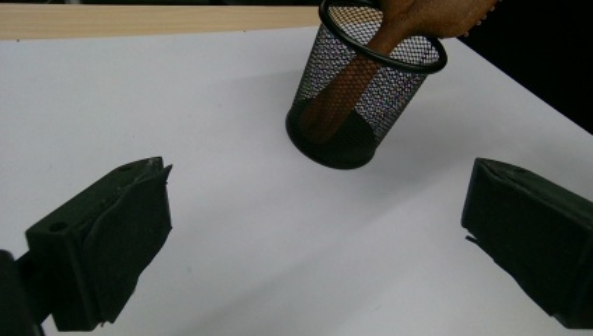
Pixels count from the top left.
Question: At what distance from the camera does pixel (83, 132) appear? Round it. Spell it out.
Answer: twenty centimetres

Question: Which is at a greater distance from the camera, pixel (301, 115) or pixel (396, 311)?
Answer: pixel (301, 115)

Question: Estimate the true distance between pixel (432, 186) and pixel (301, 115). Round it. Spell it out.
Answer: thirteen centimetres

Question: Is pixel (344, 231) in excess of 30 centimetres from the lens? Return a boolean.
Answer: false

Question: Report the depth value at pixel (195, 268). Round it. Spell it out.
Answer: seventeen centimetres

